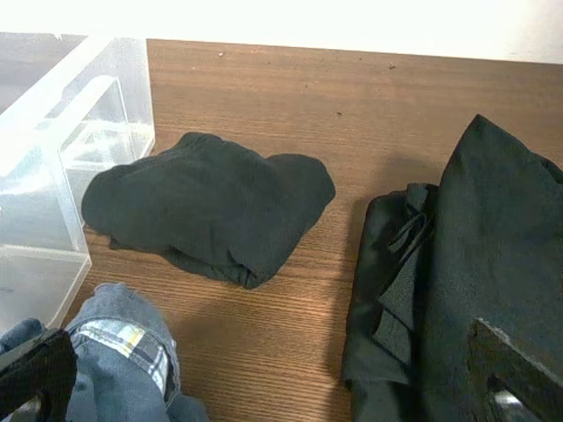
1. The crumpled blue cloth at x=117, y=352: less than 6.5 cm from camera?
No.
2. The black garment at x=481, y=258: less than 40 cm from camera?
Yes.
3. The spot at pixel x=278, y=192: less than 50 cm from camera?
Yes.
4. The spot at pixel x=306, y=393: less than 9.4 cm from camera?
No.
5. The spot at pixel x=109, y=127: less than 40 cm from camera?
Yes.
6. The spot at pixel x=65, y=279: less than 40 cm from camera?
Yes.
